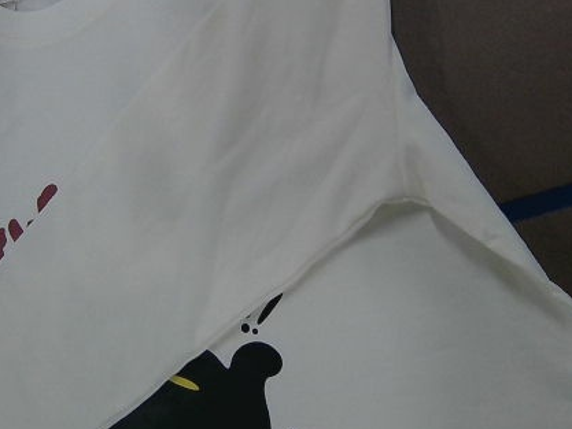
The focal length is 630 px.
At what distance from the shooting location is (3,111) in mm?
425

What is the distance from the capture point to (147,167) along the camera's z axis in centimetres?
37.6

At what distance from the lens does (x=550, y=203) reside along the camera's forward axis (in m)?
0.295

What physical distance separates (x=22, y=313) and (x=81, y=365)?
5.8cm

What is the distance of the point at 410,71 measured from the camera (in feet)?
1.056

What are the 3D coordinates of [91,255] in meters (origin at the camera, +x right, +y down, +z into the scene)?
(-0.120, 0.026, 0.386)

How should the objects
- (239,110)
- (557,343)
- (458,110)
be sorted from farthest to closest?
(239,110) → (458,110) → (557,343)

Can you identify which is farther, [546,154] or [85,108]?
[85,108]

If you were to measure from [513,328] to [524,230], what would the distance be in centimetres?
4.4

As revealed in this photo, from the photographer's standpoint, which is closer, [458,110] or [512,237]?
[512,237]

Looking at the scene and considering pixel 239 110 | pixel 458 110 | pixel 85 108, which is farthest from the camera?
pixel 85 108

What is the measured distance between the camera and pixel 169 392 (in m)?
0.362

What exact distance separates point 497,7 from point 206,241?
0.192 meters

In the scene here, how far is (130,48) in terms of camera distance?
1.269 ft

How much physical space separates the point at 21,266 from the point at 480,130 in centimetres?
29.5

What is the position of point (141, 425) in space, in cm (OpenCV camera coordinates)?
(-8.3, 12.2, 36.8)

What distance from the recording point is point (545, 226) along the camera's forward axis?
0.969 ft

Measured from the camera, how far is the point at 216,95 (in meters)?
0.362

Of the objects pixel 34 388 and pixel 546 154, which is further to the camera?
pixel 34 388

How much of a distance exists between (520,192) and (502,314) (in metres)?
0.056

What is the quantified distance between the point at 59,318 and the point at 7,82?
6.62 inches

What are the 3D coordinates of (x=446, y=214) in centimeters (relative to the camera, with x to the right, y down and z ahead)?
(7.5, 0.0, 30.4)

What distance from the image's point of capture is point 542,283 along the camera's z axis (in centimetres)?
28.7
